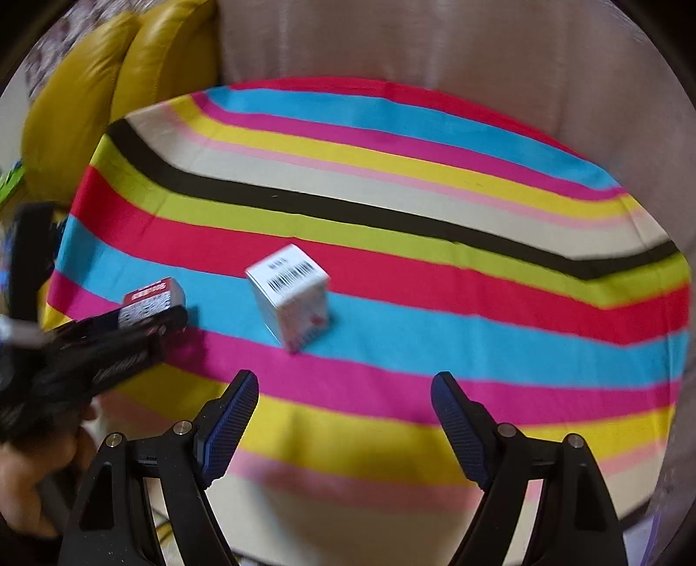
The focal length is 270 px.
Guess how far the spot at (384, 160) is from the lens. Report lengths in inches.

14.2in.

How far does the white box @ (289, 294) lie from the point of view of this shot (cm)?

15.3cm.

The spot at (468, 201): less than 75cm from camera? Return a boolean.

True

